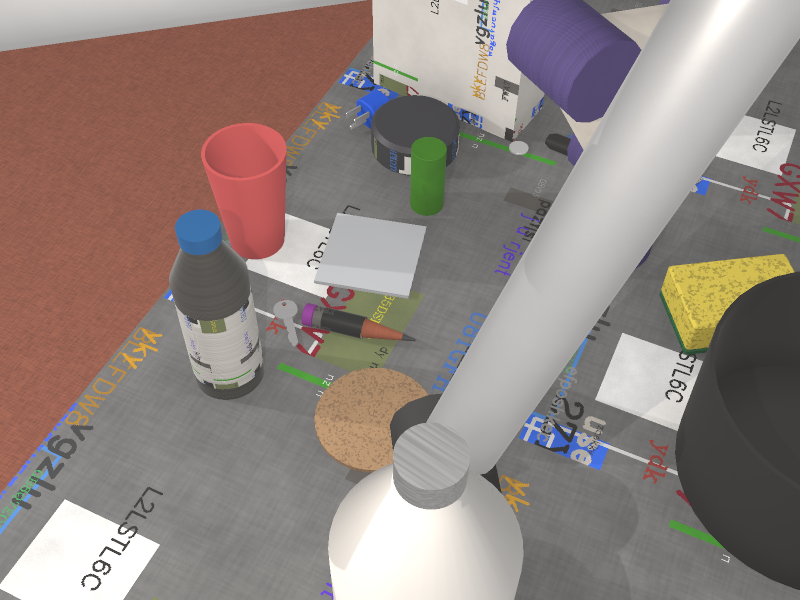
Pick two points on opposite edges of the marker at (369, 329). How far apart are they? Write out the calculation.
Actual size ≈ 9.5 cm
Opposite edges: (302, 313), (415, 340)
Apparent size = √((415 − 302)² + (340 − 313)²) = 116 px
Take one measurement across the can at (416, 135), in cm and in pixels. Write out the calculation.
Actual size ≈ 8.2 cm
Opposite edges: (371, 135), (458, 135)
Apparent size = 458 − 371 = 87 px
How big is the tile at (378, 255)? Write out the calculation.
Actual size ≈ 8.3 cm
Opposite edges: (325, 247), (417, 262)
Apparent size = √((417 − 325)² + (262 − 247)²) = 93 px
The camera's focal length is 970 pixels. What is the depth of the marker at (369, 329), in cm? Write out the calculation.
Distance from the camera = focal length × actual size / apparent size = 970 × 9.5 / 116 = 79.4 cm
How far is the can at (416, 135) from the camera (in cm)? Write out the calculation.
Distance from the camera = focal length × actual size / apparent size = 970 × 8.2 / 87 = 91.4 cm
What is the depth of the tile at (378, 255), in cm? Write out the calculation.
Distance from the camera = focal length × actual size / apparent size = 970 × 8.3 / 93 = 86.6 cm
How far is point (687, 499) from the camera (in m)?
0.709
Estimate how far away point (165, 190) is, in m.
2.056
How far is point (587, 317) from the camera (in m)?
0.433
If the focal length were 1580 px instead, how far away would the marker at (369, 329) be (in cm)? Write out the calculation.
Distance from the camera = focal length × actual size / apparent size = 1580 × 9.5 / 116 = 129.4 cm
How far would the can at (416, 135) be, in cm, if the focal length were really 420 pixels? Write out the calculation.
Distance from the camera = focal length × actual size / apparent size = 420 × 8.2 / 87 = 39.6 cm
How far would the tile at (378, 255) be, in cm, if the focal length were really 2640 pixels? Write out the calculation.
Distance from the camera = focal length × actual size / apparent size = 2640 × 8.3 / 93 = 235.6 cm
